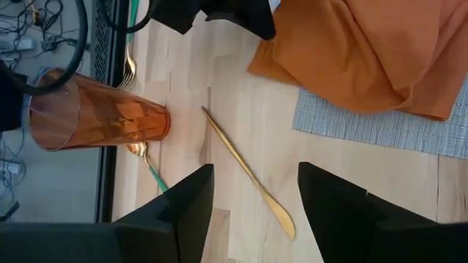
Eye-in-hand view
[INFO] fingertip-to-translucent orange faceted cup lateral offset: left 16 centimetres
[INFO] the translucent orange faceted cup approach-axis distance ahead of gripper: 15 centimetres
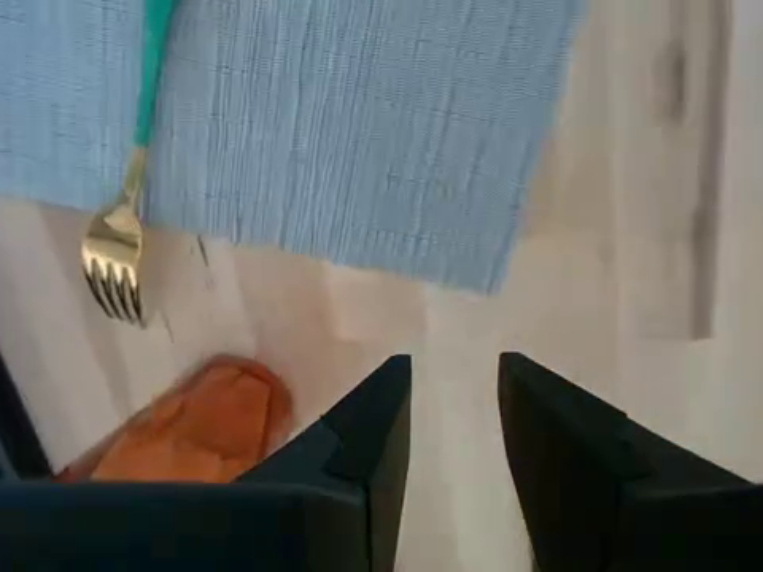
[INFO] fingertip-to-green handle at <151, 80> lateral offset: left 12 centimetres
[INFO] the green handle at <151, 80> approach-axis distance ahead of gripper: 13 centimetres
